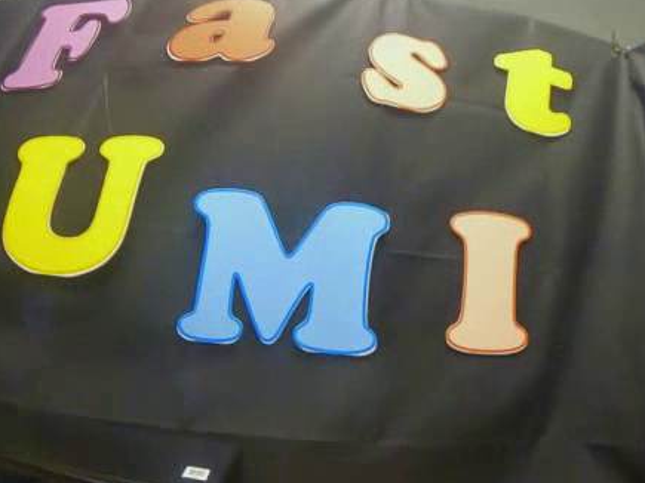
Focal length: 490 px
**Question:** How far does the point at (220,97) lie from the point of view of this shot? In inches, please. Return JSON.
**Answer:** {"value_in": 36}

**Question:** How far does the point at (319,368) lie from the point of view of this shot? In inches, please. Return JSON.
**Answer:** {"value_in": 31}

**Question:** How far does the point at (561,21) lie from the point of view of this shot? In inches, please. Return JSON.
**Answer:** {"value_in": 44}

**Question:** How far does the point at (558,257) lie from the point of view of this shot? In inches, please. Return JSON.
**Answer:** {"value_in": 34}

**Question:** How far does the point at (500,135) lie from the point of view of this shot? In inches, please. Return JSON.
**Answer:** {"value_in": 37}

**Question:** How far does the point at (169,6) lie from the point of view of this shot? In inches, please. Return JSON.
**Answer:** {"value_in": 39}

